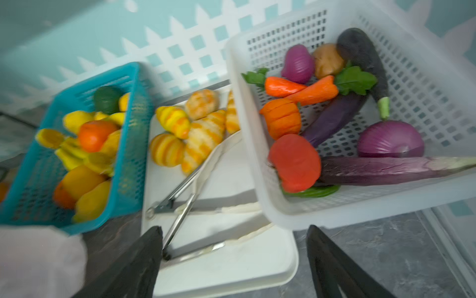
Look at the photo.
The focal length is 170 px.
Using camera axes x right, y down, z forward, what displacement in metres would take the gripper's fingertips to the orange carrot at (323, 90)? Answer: (0.158, -0.136, 0.198)
